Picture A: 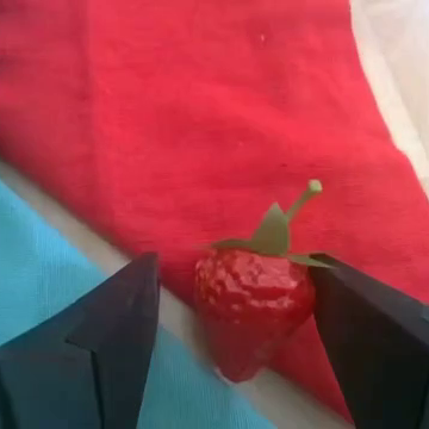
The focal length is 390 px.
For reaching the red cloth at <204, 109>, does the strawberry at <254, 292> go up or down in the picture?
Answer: up
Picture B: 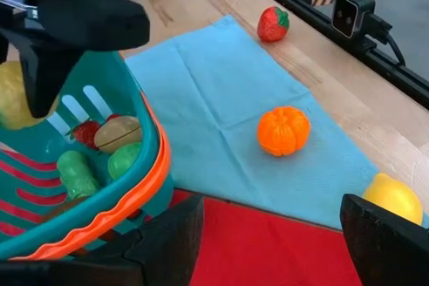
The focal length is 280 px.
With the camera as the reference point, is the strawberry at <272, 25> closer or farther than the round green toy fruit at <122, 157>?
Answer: farther
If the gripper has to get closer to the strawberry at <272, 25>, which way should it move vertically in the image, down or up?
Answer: up
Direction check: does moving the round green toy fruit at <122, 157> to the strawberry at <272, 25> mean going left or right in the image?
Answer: right
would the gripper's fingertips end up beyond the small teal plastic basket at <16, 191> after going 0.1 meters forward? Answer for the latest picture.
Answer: No
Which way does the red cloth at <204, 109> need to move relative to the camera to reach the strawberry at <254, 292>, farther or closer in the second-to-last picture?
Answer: closer
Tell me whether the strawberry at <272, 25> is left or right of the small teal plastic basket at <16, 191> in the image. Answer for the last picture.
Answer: right
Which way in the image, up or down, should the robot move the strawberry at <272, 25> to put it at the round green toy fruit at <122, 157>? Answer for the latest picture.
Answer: down
